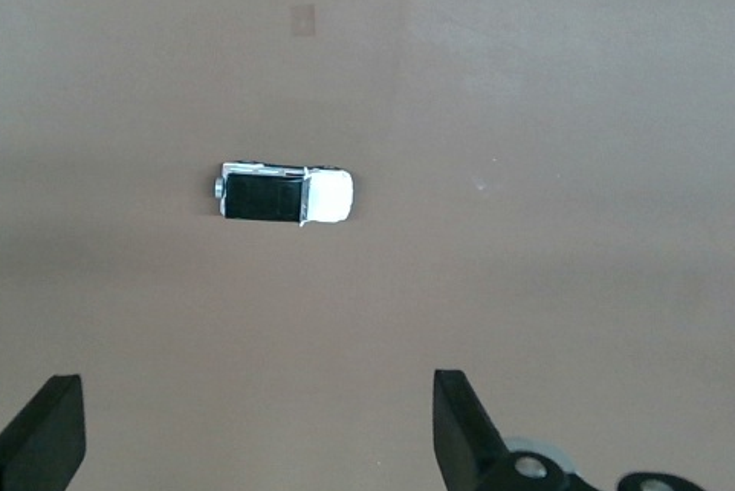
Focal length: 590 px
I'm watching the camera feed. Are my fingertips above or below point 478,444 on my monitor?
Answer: above
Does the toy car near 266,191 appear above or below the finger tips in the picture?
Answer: above
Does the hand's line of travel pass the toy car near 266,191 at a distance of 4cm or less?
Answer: yes
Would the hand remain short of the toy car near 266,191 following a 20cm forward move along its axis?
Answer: yes
